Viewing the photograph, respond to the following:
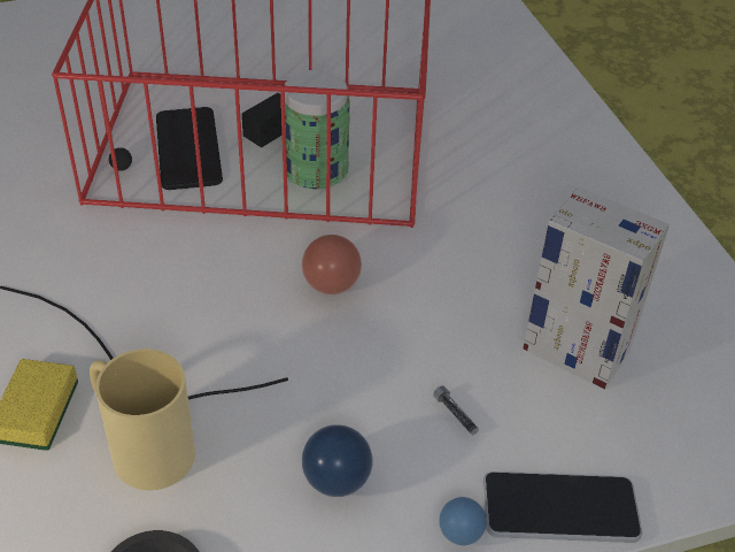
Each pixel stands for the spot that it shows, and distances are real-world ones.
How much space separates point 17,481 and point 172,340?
0.222 metres

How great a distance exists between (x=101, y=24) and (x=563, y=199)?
0.615 m

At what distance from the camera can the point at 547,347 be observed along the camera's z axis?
3.678ft

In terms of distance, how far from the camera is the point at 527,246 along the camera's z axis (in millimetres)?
1259

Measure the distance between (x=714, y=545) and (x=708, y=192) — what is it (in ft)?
3.245

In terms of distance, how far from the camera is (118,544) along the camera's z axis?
0.935 metres

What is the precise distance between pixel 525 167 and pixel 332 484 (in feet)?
1.856

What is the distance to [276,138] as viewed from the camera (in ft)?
4.559

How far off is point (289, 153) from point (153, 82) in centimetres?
20.8

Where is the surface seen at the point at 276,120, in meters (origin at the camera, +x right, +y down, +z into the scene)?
(-0.118, -0.201, 1.370)

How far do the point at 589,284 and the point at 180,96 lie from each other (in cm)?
68.1

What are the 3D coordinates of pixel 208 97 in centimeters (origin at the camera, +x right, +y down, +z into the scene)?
(-21.9, -24.6, 145.3)

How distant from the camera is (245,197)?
126.1 cm

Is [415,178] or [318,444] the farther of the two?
[415,178]

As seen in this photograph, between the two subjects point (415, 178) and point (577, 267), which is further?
point (415, 178)

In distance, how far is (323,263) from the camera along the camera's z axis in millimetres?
1148

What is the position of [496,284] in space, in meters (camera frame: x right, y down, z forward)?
(0.147, 0.010, 1.213)

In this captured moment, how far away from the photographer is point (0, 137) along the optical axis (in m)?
1.377

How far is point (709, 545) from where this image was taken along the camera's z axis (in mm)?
1912

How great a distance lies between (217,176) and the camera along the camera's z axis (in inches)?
52.00
